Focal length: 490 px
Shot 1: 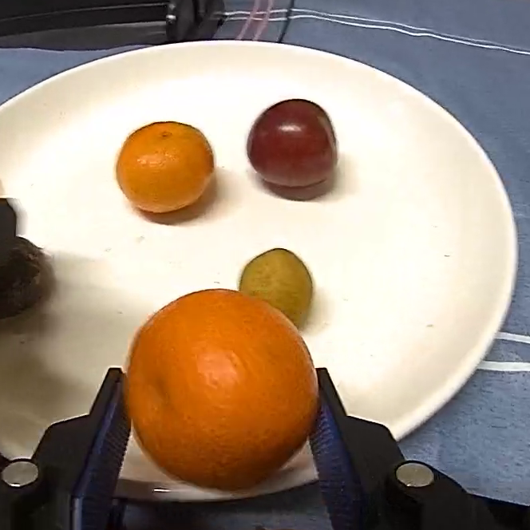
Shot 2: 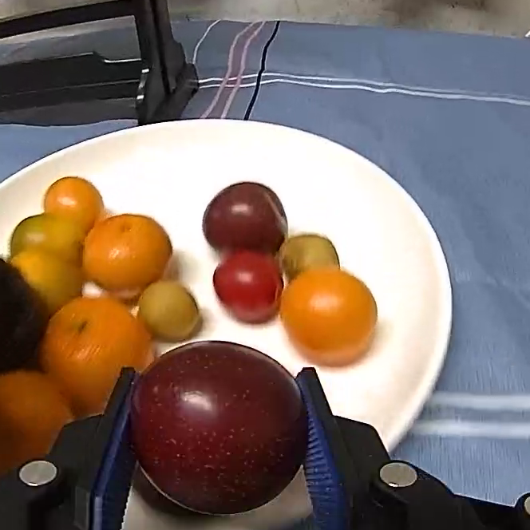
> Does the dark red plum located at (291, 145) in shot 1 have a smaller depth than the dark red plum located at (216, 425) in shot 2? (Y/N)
N.
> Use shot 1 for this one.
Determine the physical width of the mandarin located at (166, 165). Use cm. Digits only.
4.2
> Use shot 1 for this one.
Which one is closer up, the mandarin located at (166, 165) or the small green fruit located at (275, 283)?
small green fruit
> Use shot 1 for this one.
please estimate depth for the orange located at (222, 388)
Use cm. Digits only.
9.1
